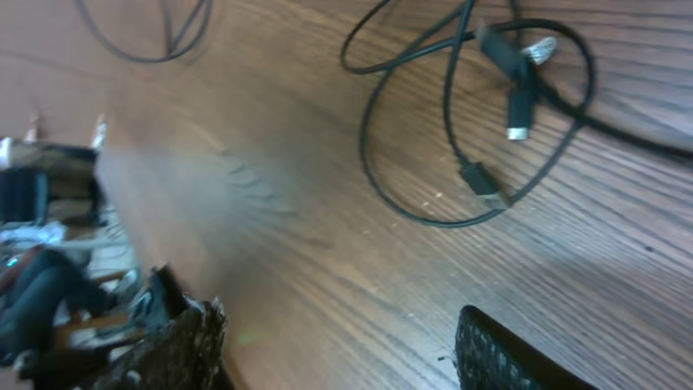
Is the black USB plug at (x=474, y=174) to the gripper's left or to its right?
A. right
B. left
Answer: A
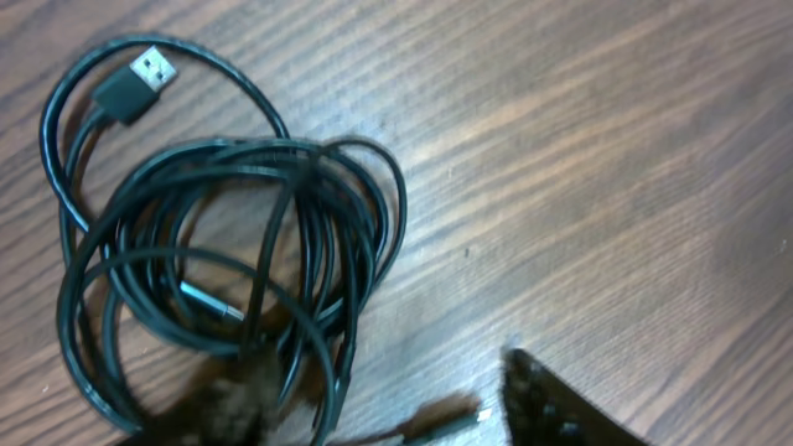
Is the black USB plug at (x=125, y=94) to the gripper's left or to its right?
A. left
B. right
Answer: A
